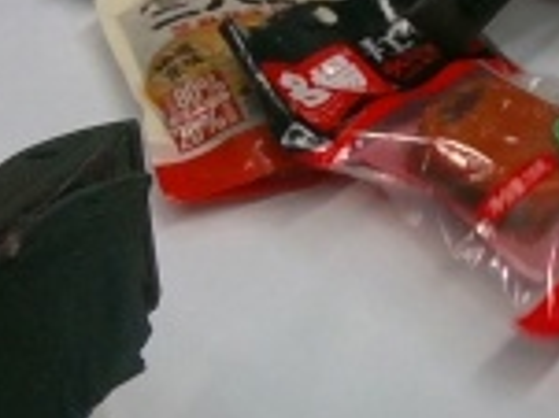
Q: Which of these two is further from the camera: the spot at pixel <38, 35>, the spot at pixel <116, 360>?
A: The spot at pixel <38, 35>
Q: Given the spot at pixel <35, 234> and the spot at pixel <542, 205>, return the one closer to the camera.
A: The spot at pixel <35, 234>
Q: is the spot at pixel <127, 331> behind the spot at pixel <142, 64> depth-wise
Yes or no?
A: No
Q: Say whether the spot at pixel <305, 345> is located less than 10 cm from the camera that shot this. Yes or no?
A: No
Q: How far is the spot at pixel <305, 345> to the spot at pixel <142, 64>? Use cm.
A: 13.5 cm
